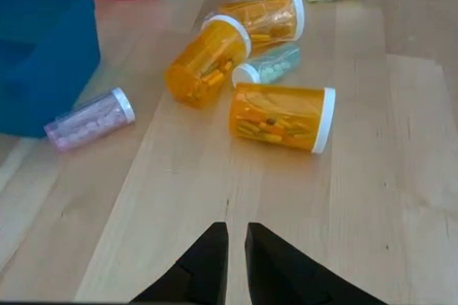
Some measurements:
width of the purple vial located at (88, 121) in cm? Number only.
2.6

The purple vial located at (88, 121), length end to end in cm? Number only.
6.2

The purple vial located at (88, 121) — depth in cm? Number only.
24.3

what depth is the teal vial located at (270, 66) at
In cm, please. Number only.
27.4

